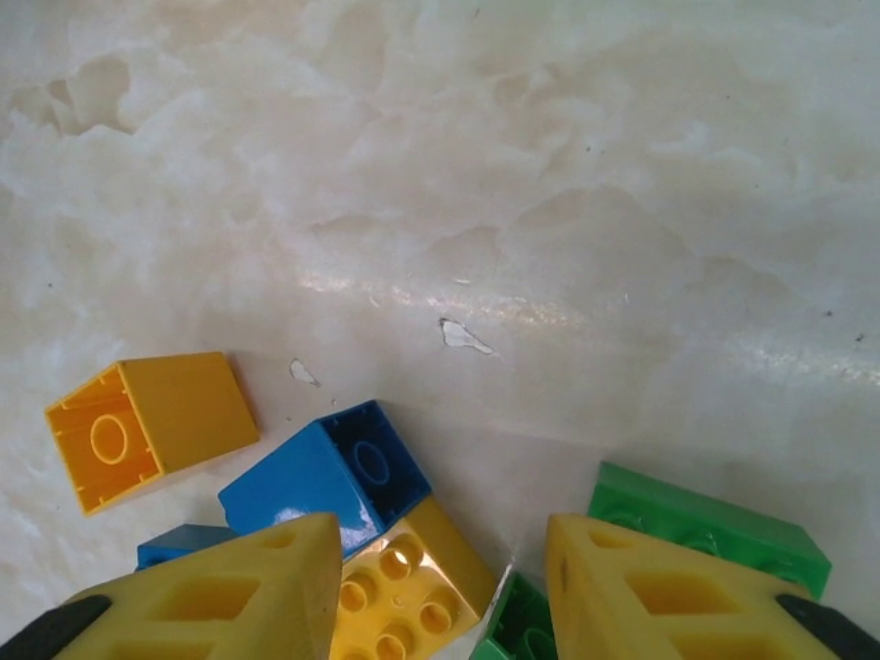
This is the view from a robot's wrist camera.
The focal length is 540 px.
If you listed the objects in the order a Hebrew reader scans a line, which comes last, the green brick at <640, 502> or the orange lego at <151, 418>?
(a) the orange lego
(b) the green brick
(a) the orange lego
If a crop box centered on the small blue plastic brick at <347, 466> were slid until it was centered on the orange lego at <151, 418>, would it slide right or left?
(a) right
(b) left
(b) left
In the camera image, which way does the gripper travel when it goes straight from the small blue plastic brick at <347, 466> over to the green brick at <640, 502>: right or left?
(a) left
(b) right
(b) right
